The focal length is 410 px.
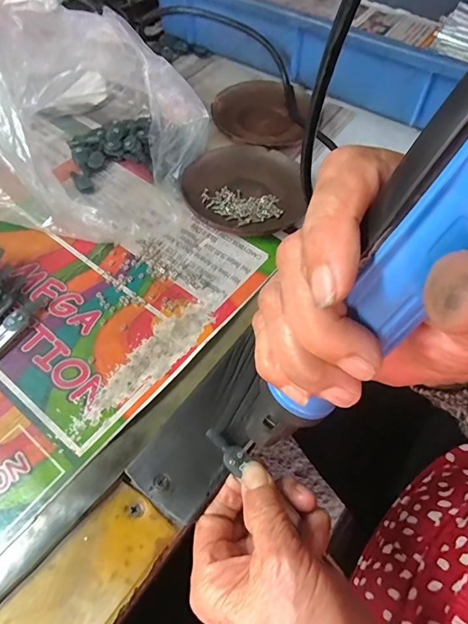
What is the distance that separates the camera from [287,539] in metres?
0.193

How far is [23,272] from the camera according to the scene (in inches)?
12.93

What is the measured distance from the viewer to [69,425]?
260 mm

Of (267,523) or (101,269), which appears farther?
(101,269)

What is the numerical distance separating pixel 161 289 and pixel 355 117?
312 millimetres

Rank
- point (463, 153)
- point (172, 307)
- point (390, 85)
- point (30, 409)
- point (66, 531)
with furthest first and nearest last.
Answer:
point (390, 85) > point (172, 307) > point (30, 409) > point (66, 531) > point (463, 153)

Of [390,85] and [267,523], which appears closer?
[267,523]

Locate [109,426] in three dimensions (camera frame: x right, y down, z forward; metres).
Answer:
(-0.079, 0.073, 0.258)

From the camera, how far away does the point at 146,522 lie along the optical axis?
23.4 centimetres

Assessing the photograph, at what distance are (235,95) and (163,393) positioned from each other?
33.6 cm

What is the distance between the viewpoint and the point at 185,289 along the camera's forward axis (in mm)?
324

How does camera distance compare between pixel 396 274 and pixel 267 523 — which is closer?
pixel 396 274

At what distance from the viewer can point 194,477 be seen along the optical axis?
0.792 ft

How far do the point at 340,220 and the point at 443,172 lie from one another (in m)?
0.027

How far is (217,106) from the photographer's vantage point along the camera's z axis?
1.430 ft

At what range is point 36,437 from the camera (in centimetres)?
25.6

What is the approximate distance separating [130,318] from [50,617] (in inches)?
7.16

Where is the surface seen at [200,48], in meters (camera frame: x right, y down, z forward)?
(-0.044, -0.341, 0.530)

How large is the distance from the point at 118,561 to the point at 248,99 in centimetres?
43.7

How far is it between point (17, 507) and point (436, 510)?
0.957ft

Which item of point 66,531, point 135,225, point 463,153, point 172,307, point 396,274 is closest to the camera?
point 463,153

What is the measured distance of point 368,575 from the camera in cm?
31.3

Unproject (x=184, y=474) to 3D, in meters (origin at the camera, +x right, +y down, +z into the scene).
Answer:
(-0.029, 0.097, 0.242)
